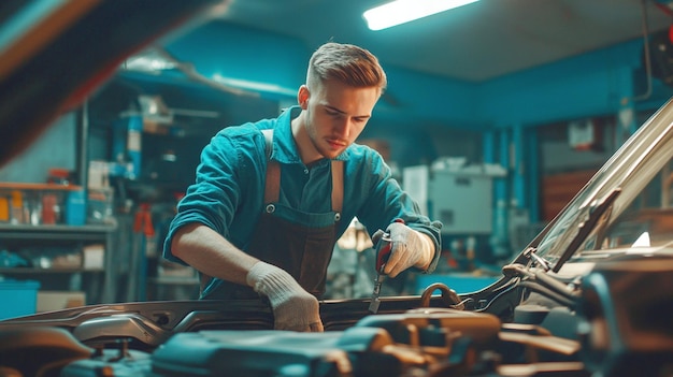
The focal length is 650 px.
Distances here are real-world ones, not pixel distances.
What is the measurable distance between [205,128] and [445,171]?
2459mm

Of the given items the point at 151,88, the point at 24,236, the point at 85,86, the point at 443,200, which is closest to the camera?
the point at 85,86

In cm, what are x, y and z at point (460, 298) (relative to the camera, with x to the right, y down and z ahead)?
(30, 27, 157)

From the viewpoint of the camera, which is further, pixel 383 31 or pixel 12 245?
pixel 383 31

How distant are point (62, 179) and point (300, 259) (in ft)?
11.6

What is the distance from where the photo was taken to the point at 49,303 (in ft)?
14.7

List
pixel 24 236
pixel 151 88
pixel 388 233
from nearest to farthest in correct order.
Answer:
1. pixel 388 233
2. pixel 24 236
3. pixel 151 88

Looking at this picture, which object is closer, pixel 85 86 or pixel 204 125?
pixel 85 86

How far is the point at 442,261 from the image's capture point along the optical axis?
6.30m

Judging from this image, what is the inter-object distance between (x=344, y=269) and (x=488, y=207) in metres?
2.34

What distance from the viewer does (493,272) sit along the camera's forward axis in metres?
5.97

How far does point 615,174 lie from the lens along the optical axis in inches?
61.9

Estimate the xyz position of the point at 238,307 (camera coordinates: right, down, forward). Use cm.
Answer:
(-22, 26, 142)

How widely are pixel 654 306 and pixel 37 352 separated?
2.86 feet

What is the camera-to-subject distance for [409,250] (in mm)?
1660

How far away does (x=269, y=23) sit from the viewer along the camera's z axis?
5980 millimetres

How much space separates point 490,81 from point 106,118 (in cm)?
454

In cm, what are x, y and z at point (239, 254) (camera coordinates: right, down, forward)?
(-24, 16, 157)

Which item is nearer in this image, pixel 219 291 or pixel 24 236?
pixel 219 291

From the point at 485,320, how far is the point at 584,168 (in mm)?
6143

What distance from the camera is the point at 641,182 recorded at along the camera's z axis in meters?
1.58

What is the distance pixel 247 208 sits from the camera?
1865 millimetres

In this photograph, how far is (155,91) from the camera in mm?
5410
